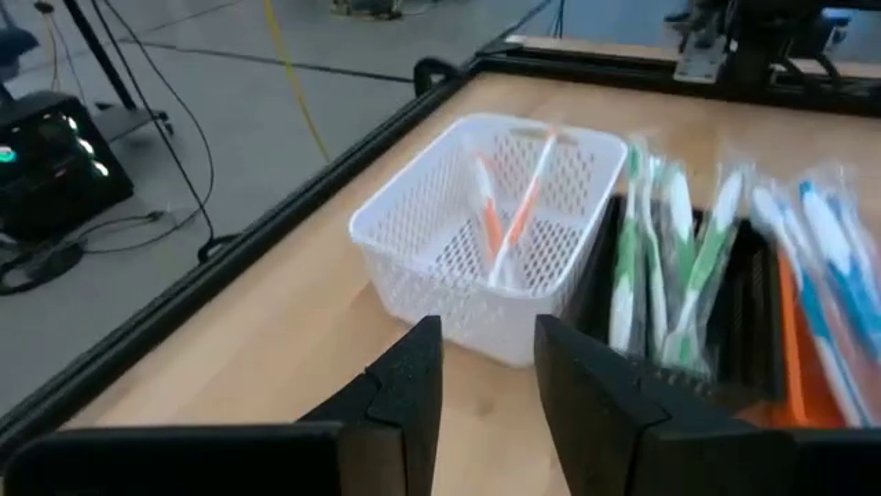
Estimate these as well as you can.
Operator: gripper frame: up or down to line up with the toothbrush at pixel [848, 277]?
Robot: Down.
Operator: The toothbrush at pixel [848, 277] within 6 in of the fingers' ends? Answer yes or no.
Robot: No.
